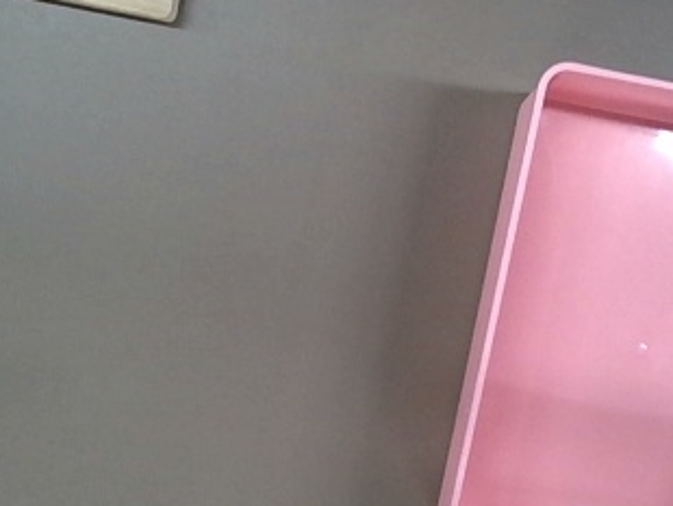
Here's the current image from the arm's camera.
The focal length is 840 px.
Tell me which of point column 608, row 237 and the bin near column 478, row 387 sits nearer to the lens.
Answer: The bin near column 478, row 387 is the nearer one.
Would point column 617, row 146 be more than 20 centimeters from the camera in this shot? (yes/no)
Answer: yes
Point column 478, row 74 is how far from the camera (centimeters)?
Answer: It's roughly 53.6 centimeters from the lens.
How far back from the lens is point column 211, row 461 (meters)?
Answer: 0.574 meters from the camera.
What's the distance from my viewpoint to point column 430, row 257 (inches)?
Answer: About 21.7 inches from the camera.
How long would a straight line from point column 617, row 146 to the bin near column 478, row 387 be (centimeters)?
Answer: Just about 19.2 centimeters.
